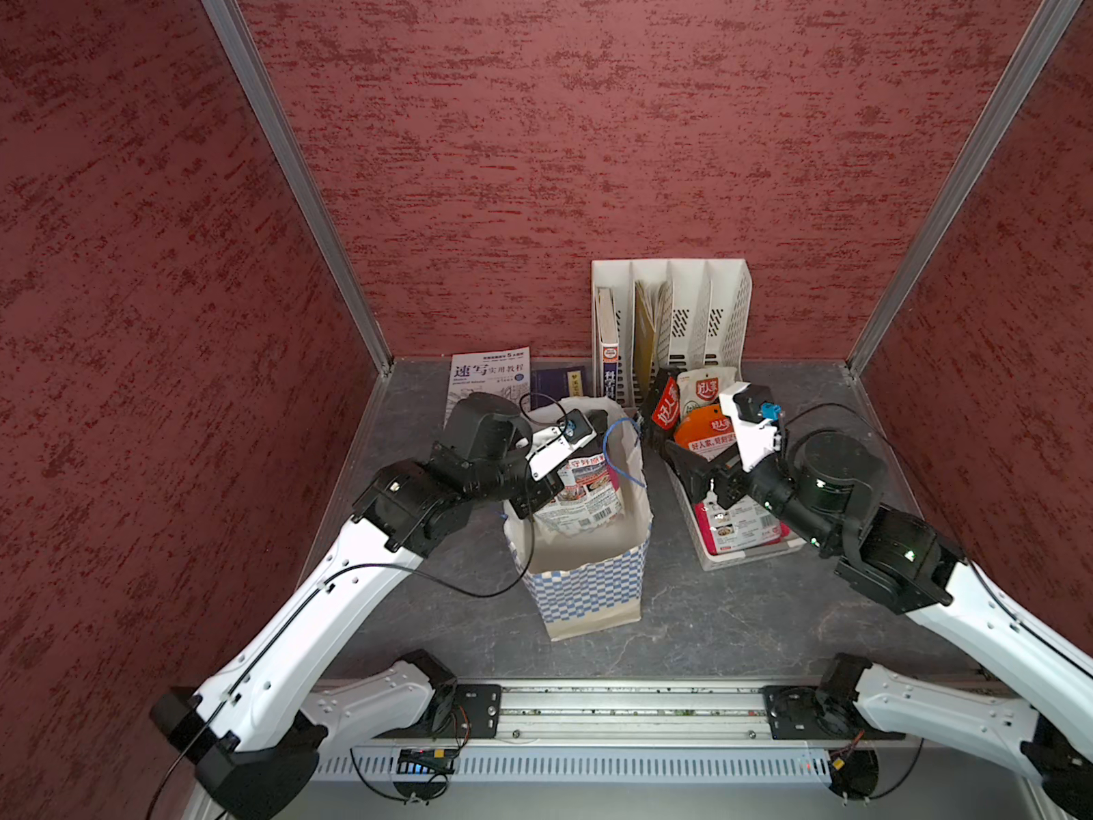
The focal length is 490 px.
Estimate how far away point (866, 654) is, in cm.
82.3
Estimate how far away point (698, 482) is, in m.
0.533
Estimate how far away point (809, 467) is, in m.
0.441
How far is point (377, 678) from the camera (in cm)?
58.9
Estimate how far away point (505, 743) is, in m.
0.732
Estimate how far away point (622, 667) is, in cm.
79.8
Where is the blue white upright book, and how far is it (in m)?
(609, 335), 0.934 m
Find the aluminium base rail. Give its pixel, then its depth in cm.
(537, 716), 76.5 cm
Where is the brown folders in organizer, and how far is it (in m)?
(652, 320), 0.986 m
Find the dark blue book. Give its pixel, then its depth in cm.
(545, 385), 117.1 cm
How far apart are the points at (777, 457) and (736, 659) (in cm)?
44.8
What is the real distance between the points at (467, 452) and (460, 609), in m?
0.499
